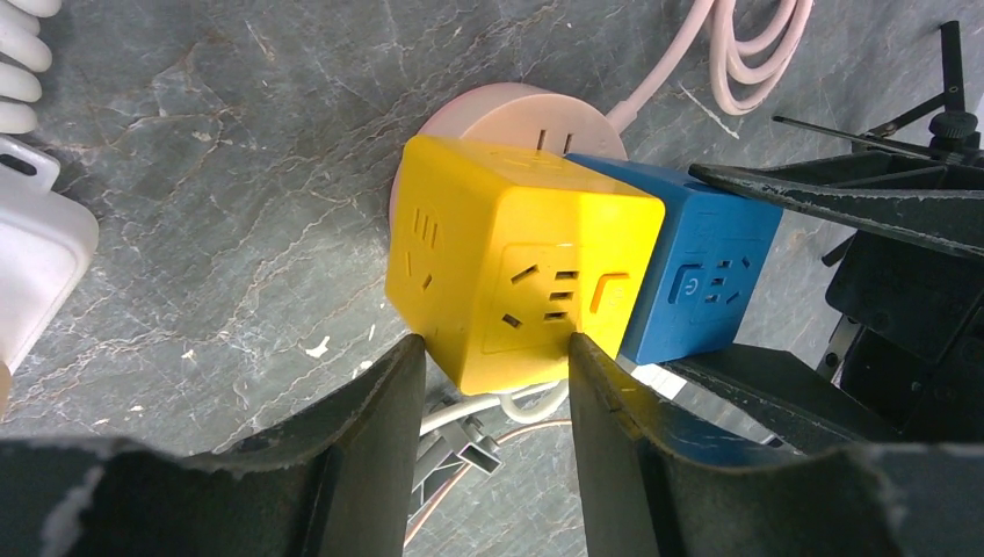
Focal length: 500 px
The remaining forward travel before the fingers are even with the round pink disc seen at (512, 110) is 71mm.
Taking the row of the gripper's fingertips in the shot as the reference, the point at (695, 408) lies below it.
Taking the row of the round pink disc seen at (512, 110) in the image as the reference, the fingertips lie below it.
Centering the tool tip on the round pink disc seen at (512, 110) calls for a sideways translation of 7mm right.
